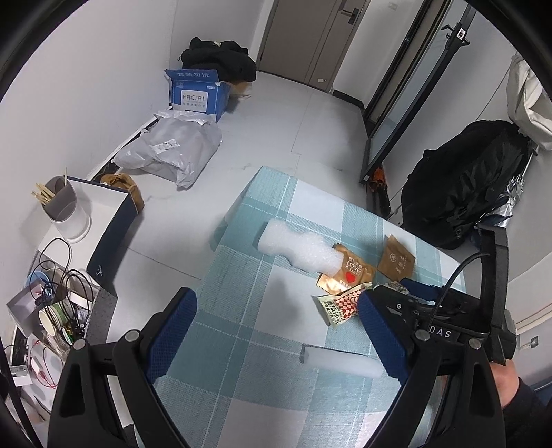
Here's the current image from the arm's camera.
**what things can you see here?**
checked tablecloth, small packets, white bars, blue box, grey plastic bag, cables, black gripper fingers

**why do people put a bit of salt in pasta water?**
it seasons the pasta while it cooks.

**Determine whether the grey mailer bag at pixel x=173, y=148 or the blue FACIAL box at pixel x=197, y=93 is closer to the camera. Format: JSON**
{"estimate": "grey mailer bag"}

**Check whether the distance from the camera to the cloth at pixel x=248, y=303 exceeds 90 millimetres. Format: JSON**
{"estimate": true}

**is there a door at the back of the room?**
yes, there's a door at the top of the view.

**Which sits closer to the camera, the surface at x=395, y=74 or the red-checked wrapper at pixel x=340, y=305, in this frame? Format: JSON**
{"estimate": "red-checked wrapper at pixel x=340, y=305"}

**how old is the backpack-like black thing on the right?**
can't tell its age from a photo

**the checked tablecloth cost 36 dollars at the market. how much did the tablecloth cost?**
it cost 36 dollars.

